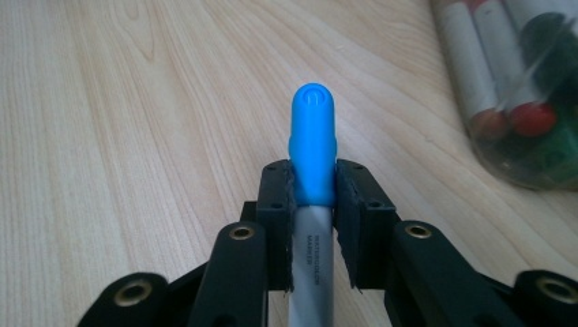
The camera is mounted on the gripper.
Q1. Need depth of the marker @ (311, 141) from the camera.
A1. 0.103 meters.

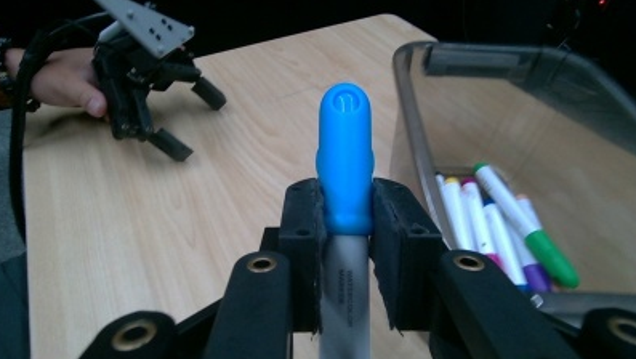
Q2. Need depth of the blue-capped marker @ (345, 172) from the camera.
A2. 0.105 meters.

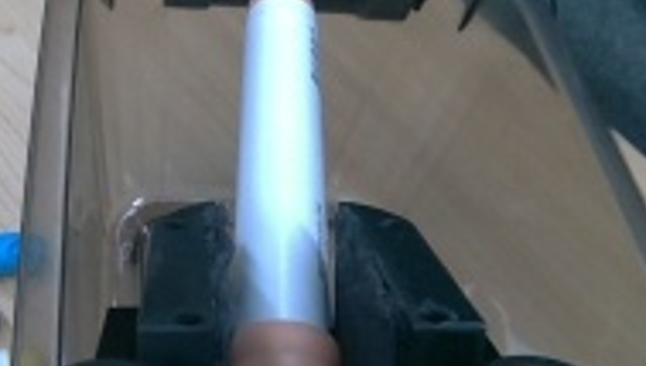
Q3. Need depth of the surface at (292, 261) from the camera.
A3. 0.107 meters.

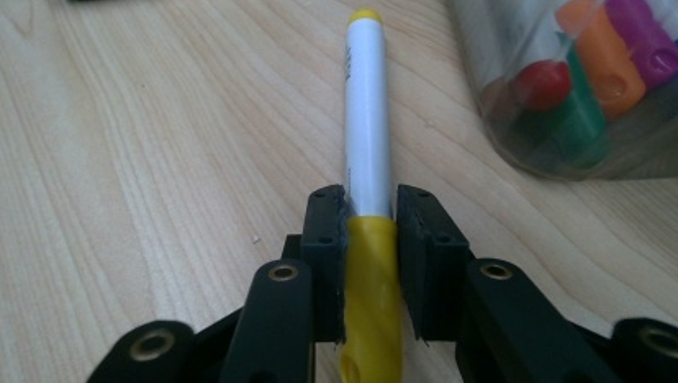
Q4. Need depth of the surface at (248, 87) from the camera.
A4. 0.139 meters.

